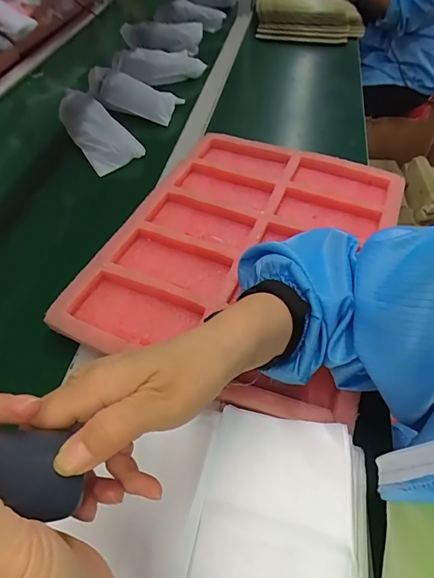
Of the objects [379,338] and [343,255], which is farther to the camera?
[343,255]

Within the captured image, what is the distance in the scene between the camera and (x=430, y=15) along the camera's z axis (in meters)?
1.077

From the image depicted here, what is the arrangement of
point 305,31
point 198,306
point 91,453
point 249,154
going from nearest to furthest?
point 91,453 → point 198,306 → point 249,154 → point 305,31

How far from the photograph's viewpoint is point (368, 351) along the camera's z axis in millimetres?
304

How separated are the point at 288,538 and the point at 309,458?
62mm

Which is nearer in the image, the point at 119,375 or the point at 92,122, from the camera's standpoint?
the point at 119,375

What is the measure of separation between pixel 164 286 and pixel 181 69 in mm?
597

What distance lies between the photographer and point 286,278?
13.00 inches

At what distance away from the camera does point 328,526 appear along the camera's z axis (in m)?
0.297

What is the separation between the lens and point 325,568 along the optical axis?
0.282 meters

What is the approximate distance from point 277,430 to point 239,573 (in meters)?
0.109

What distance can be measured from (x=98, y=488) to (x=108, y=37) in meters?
1.226

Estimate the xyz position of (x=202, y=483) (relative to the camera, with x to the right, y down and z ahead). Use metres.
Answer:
(-0.012, 0.159, 0.313)

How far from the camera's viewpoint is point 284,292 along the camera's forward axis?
12.43 inches

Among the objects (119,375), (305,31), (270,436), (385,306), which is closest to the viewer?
(119,375)

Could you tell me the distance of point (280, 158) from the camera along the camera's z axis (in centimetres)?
61.6

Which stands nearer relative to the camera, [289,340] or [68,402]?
[68,402]

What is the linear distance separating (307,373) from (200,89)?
0.735 meters

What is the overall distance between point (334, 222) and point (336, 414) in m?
0.287

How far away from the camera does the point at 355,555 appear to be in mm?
286

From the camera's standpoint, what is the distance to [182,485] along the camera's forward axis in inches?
12.18

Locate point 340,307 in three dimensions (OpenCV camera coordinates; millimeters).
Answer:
(103, 15, 319)

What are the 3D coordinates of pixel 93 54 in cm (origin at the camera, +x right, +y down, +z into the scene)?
(-35.2, -66.9, 109.0)
